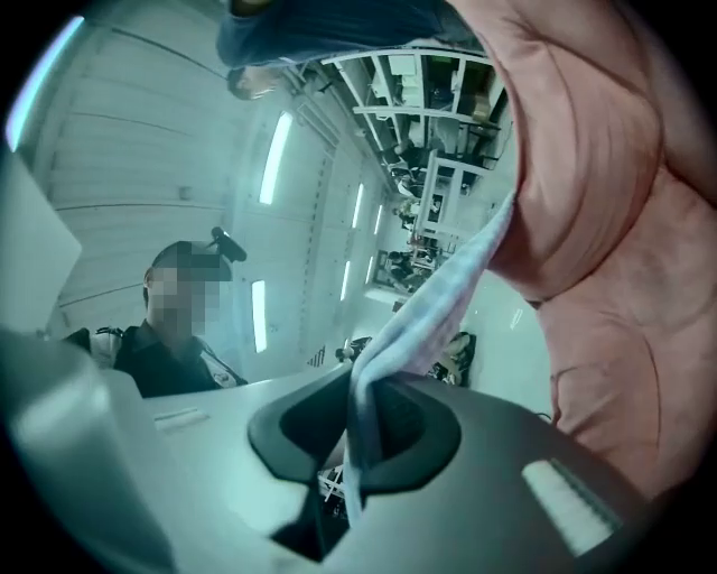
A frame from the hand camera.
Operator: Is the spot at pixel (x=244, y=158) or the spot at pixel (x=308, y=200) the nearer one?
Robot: spot at pixel (x=244, y=158)
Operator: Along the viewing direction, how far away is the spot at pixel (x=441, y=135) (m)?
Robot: 1.53
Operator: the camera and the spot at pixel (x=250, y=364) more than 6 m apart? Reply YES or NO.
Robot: NO.
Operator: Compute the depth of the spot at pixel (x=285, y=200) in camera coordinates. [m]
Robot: 2.51
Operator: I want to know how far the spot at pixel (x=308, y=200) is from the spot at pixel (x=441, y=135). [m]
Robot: 2.54
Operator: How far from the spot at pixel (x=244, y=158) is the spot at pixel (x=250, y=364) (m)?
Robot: 3.19
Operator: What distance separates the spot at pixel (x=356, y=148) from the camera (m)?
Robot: 3.74
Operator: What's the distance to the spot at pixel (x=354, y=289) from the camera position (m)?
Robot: 5.10
